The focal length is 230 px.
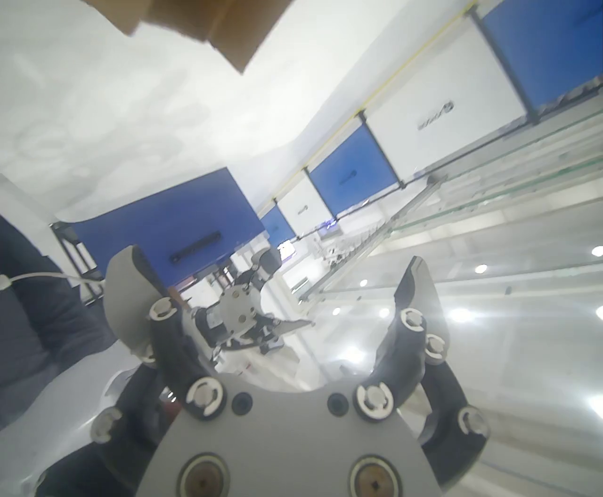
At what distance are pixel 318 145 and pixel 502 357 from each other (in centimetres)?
446.7

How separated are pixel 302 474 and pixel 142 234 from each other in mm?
566

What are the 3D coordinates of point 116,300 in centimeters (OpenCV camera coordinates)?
(-6.7, 2.0, 8.3)

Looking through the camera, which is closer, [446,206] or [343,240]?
[446,206]

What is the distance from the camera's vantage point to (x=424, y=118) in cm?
241.5

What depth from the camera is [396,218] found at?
569.4cm

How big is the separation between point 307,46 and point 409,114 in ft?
9.229

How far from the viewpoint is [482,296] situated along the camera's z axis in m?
3.533

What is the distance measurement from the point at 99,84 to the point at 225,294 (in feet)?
0.913

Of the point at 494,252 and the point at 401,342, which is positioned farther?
the point at 494,252

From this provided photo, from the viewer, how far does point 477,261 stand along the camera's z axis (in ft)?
13.369

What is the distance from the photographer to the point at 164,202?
0.516 meters

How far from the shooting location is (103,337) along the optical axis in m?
0.664

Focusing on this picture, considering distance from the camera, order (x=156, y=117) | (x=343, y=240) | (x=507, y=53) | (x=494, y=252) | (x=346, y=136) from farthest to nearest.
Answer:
(x=343, y=240) > (x=494, y=252) > (x=346, y=136) > (x=507, y=53) > (x=156, y=117)

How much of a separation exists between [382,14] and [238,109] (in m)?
0.290

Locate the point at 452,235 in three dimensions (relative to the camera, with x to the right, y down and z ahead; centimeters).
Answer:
(366.1, -29.0, 504.5)

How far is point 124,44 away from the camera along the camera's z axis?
0.613 feet

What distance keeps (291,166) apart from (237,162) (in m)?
3.113

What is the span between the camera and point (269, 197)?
188.52 inches

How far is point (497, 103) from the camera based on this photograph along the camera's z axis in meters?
1.919

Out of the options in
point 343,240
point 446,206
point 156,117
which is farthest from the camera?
point 343,240

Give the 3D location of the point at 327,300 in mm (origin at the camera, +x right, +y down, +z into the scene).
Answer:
(1036, 1546, 6690)

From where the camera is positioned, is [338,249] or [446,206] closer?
[446,206]
